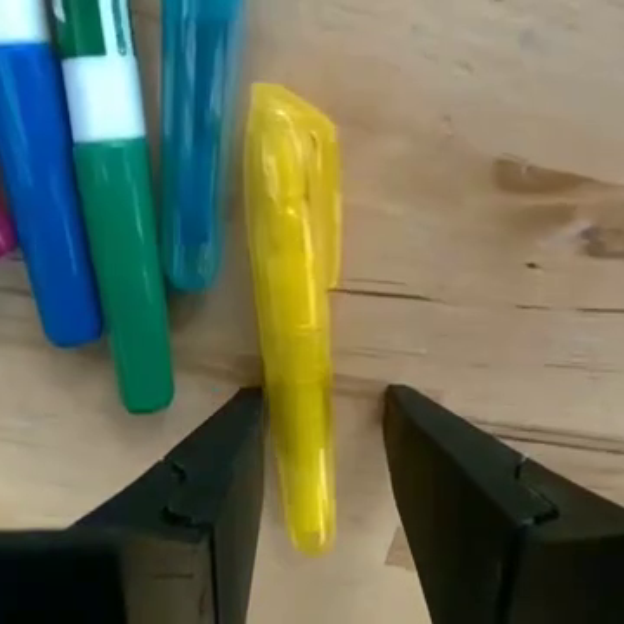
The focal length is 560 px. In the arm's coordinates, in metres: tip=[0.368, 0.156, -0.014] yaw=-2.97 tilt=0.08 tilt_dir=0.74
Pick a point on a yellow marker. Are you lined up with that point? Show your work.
Yellow marker: pixel (293, 330)
Spot straight below the gripper: (331, 409)
Error right in the picture ≈ -0.007 m
Error up in the picture ≈ 0.020 m
Picture right, in the arm's axes = (cos(yaw), sin(yaw)) = (cos(-2.97), sin(-2.97)) = (-0.985, -0.171)
Picture up, in the arm's axes = (-sin(yaw), cos(yaw)) = (0.171, -0.985)
Move = error right · picture right + error up · picture up = -0.007 · (-0.985, -0.171) + 0.020 · (0.171, -0.985) = (0.010, -0.019) m
New position = tip + move = (0.368, 0.156) + (0.010, -0.019) = (0.378, 0.137) m
Length of the move = √(0.010² + (-0.019)²) = 0.021 m
Lined up (within 0.02 m)? 0.021 ≥ 0.02, so no
